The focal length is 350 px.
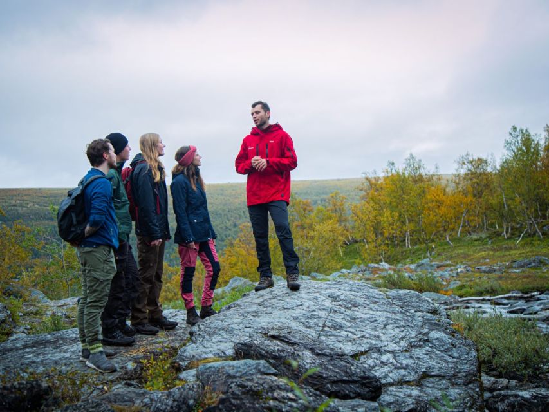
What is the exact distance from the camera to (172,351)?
473 cm

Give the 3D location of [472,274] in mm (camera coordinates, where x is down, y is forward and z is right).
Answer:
(3657, 18761, 10565)

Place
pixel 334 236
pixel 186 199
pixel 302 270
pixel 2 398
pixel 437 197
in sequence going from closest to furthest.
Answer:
1. pixel 2 398
2. pixel 186 199
3. pixel 302 270
4. pixel 334 236
5. pixel 437 197

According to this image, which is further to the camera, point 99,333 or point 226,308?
point 226,308

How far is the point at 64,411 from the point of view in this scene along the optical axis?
9.40 feet

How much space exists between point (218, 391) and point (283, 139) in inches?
169

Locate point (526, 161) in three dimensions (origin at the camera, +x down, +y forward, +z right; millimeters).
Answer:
(-4402, 35227, 25174)

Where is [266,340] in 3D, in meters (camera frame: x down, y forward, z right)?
(1.56, 4.02, -0.10)

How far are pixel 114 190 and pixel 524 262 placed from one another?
2278 cm

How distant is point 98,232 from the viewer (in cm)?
424

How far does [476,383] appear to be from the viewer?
14.3ft

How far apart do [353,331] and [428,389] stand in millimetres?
1124

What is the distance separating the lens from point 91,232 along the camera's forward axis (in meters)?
4.13

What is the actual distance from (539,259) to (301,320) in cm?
2116

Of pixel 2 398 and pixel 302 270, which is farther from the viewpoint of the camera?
pixel 302 270

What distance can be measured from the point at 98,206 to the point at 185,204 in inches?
78.2

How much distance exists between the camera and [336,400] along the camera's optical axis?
3.34m

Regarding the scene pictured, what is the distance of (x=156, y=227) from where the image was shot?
211 inches

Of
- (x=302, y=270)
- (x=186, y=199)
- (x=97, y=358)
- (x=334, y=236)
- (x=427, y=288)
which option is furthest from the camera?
(x=334, y=236)

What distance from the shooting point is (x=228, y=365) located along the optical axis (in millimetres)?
3406

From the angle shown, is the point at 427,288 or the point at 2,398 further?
the point at 427,288

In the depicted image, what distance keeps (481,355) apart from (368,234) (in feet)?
103

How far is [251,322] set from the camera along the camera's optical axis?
5123 millimetres
